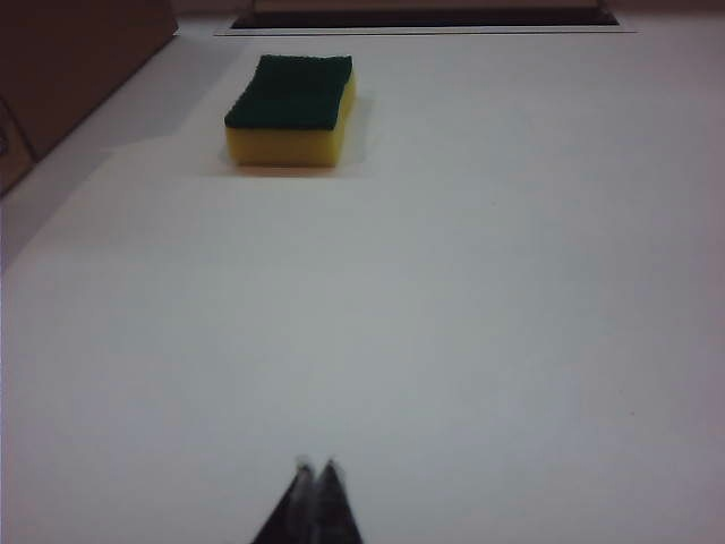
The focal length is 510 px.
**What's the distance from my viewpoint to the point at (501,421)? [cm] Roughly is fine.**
approximately 20 centimeters

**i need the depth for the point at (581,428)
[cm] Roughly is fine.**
approximately 19 centimeters

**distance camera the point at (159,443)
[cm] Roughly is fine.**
approximately 20 centimeters

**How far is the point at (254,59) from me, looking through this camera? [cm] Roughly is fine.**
approximately 46 centimeters

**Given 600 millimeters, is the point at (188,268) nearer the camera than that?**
yes

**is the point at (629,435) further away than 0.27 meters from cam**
no

